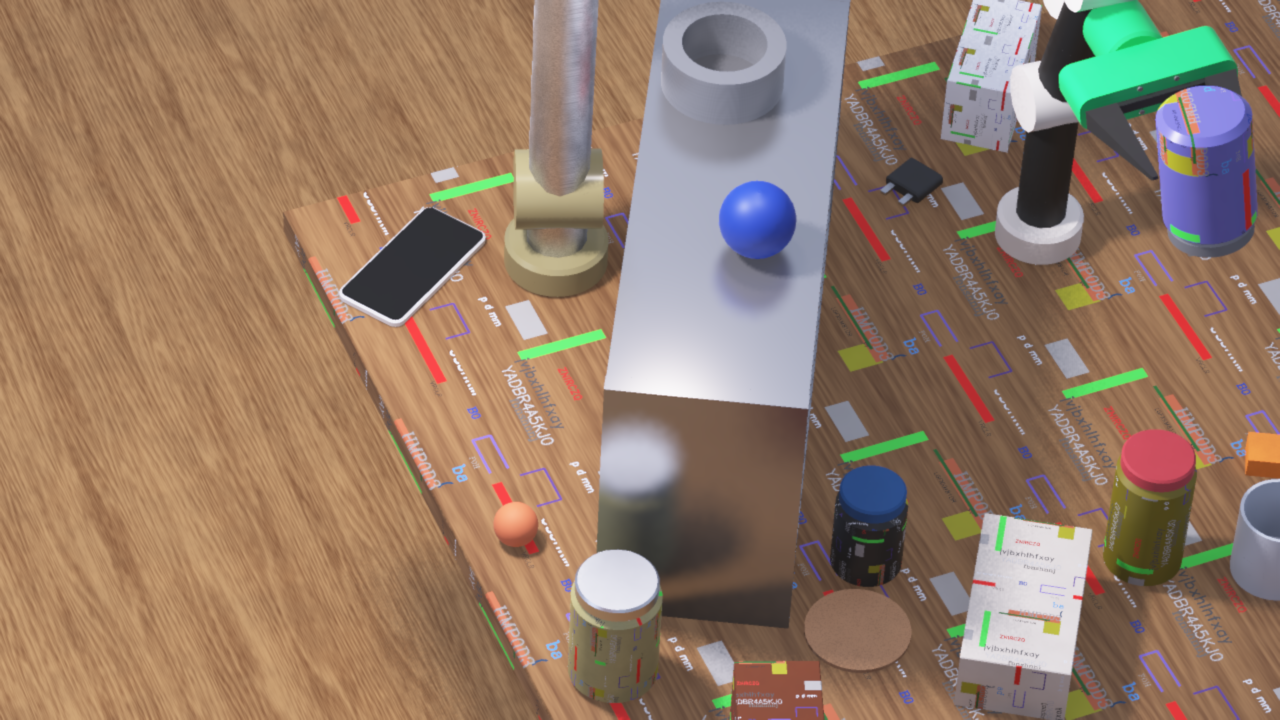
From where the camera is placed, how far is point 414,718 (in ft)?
17.030

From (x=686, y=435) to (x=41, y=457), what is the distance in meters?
1.542

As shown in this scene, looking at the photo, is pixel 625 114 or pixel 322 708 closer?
pixel 322 708

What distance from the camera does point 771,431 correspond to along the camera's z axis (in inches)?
159.68

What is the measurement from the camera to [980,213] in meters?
4.607

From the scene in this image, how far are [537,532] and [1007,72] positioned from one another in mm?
700

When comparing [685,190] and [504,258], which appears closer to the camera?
[685,190]

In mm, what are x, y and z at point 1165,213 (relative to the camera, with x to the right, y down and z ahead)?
(451, -126, 4148)

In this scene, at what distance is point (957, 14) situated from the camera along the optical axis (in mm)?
6018

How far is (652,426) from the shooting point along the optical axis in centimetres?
406.6

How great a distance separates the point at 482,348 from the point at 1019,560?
1.857ft

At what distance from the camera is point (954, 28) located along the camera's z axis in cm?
600.0

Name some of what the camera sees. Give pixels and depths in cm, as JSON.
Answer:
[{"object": "coaster", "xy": [857, 630], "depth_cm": 422.8}]

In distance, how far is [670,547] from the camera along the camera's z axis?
417.1 cm

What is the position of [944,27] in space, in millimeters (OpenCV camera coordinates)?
(378, -413, 6000)

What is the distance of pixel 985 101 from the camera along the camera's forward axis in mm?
4628

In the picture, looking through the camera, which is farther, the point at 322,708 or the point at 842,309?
the point at 322,708

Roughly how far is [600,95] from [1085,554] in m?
1.795
